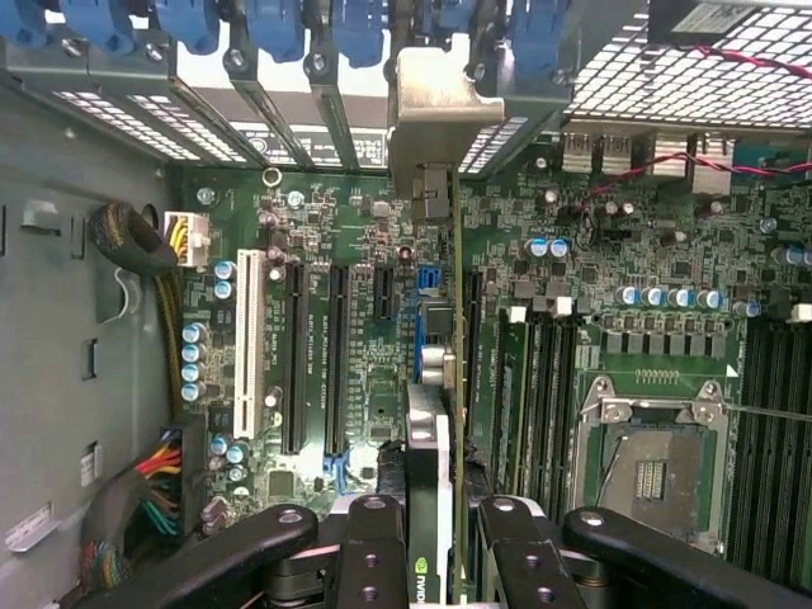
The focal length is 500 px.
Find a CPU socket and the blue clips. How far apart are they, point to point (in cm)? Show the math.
CPU socket: pixel (650, 476), depth ~ 24.8 cm
Blue clips: pixel (281, 26), depth ~ 11.2 cm
Difference in the image plane ~ 21.1 cm
Depth difference = 24.8 - 11.2 = 13.6 cm
Total distance = sqrt(difference in the image plane**2 + depth difference**2) = sqrt(21.1**2 + 13.6**2) = 25.1 cm
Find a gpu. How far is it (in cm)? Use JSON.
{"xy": [432, 425], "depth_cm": 13.6}
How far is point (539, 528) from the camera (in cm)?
10.4
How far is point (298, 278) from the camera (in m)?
0.23
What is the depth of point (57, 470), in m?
0.16
